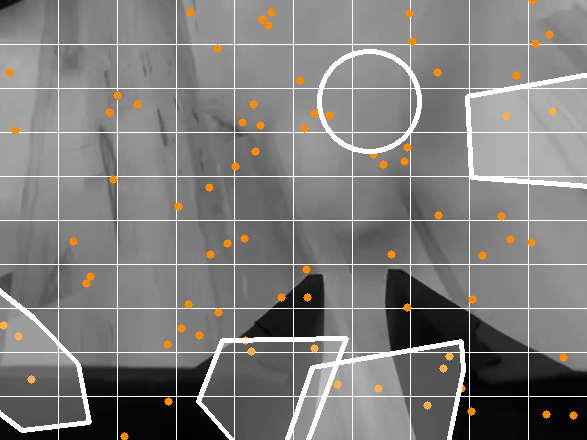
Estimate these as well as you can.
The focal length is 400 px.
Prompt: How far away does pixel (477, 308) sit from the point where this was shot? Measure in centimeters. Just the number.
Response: 15.4

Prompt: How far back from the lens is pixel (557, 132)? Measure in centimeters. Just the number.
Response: 17.9

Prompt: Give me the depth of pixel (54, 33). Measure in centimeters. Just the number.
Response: 37.2

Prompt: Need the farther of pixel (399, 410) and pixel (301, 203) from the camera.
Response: pixel (301, 203)

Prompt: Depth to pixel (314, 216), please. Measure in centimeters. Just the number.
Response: 19.9

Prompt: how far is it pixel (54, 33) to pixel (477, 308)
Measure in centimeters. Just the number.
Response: 41.6

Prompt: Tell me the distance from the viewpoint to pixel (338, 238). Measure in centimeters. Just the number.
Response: 18.9

